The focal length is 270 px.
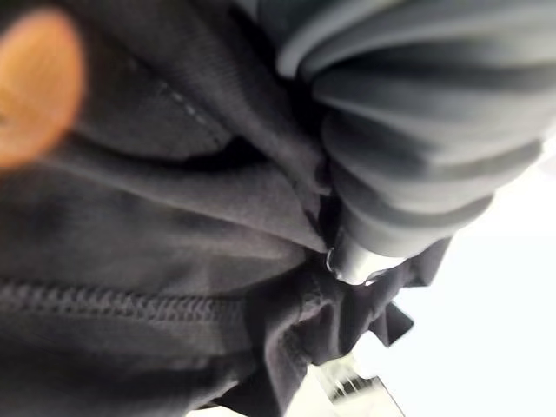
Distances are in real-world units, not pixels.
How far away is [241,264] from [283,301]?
2.5 centimetres

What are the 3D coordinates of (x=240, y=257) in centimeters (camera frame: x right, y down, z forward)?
(-1.6, 1.2, 9.7)

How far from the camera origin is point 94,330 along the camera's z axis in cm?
7.4

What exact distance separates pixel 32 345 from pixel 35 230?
0.029m

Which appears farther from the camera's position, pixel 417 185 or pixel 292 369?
pixel 292 369

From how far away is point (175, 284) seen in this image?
0.289ft

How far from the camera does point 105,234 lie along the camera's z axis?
0.076 meters

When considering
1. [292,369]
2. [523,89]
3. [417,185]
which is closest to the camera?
[523,89]

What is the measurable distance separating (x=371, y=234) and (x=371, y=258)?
1.3 cm

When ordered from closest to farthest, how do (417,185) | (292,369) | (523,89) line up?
1. (523,89)
2. (417,185)
3. (292,369)

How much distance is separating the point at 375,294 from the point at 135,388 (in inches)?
4.19

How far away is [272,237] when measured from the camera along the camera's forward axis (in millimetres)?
97

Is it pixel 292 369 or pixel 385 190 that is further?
pixel 292 369

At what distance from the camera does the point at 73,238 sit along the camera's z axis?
7.1cm

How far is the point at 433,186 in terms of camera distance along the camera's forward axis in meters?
0.064

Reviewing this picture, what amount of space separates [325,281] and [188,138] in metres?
0.080

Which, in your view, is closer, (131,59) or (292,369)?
(131,59)

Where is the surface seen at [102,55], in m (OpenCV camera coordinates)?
(-0.043, -0.040, 0.064)

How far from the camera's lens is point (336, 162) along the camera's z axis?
0.248 ft

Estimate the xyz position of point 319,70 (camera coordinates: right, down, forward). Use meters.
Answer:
(0.008, -0.036, 0.063)

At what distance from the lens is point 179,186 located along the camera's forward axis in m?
0.081

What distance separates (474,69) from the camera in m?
0.044
